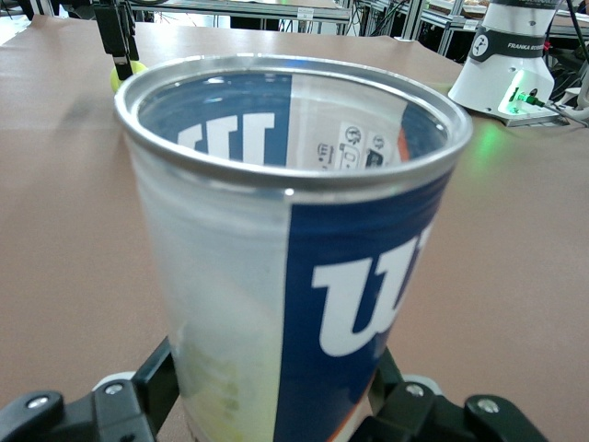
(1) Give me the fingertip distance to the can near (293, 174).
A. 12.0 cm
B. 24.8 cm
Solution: A
